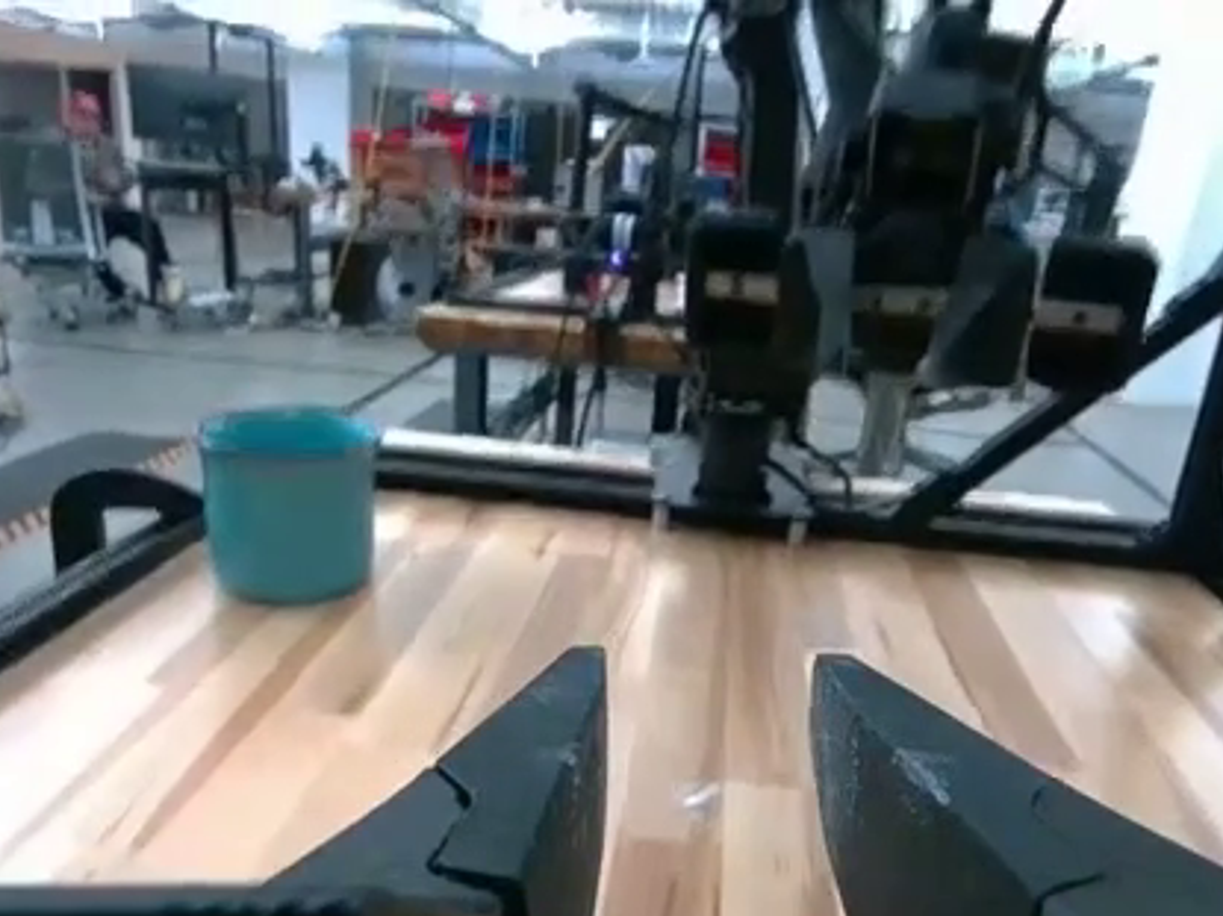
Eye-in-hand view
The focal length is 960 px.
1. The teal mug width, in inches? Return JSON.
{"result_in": 3.8}
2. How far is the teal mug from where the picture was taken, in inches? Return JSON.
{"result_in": 21.4}
